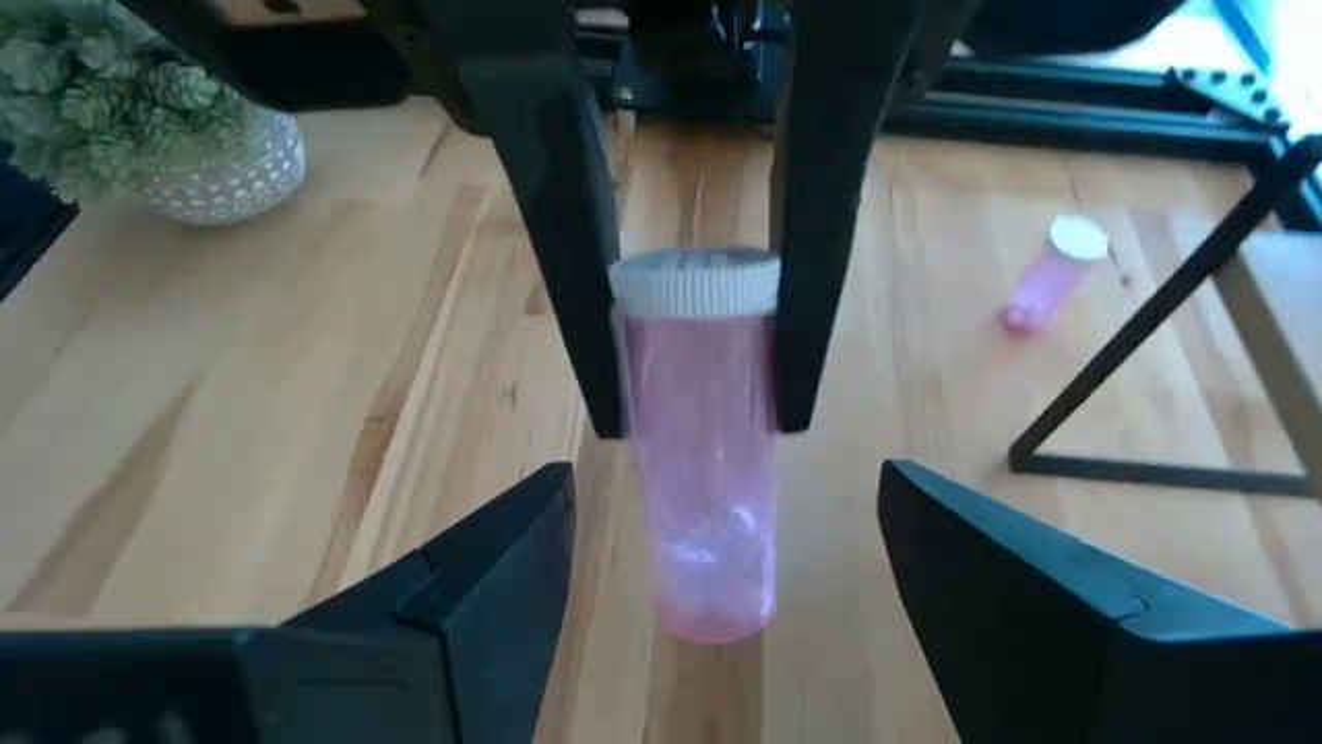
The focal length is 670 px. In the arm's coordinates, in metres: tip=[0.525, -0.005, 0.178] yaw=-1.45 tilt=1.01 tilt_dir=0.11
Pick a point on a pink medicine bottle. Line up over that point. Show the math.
Pink medicine bottle: at (695, 466)
Spot straight below the gripper: (729, 538)
Gap right in the picture: about -0.007 m
Gap up in the picture: about 0.007 m
Picture right, in the arm's axes = (cos(yaw), sin(yaw)) = (cos(-1.45), sin(-1.45)) = (0.121, -0.993)
Picture up, in the arm's axes = (-sin(yaw), cos(yaw)) = (0.993, 0.121)
Move = gap right * picture right + gap up * picture up = -0.007 * (0.121, -0.993) + 0.007 * (0.993, 0.121) = (0.006, 0.008) m
Goal = tip + move = (0.525, -0.005) + (0.006, 0.008) = (0.531, 0.003) m
Length of the move = sqrt(0.006^2 + 0.008^2) = 0.010 m
Lined up before the move (within 0.02 m)? 0.010 < 0.02, so yes
